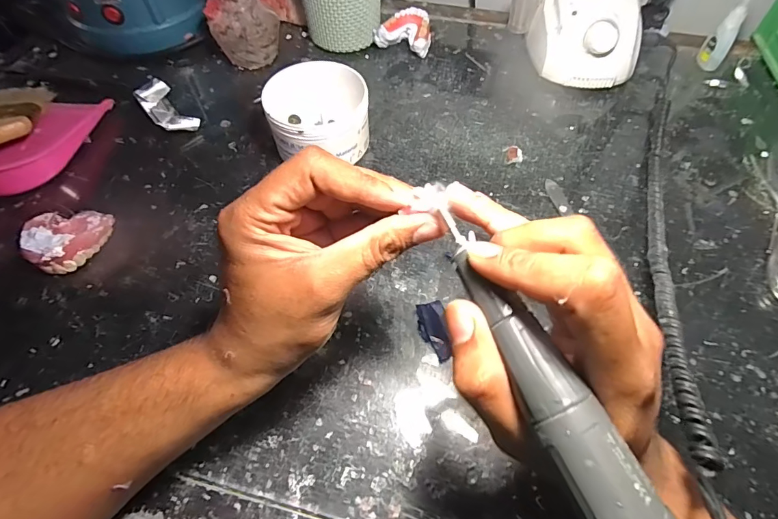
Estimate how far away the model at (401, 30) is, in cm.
50.4
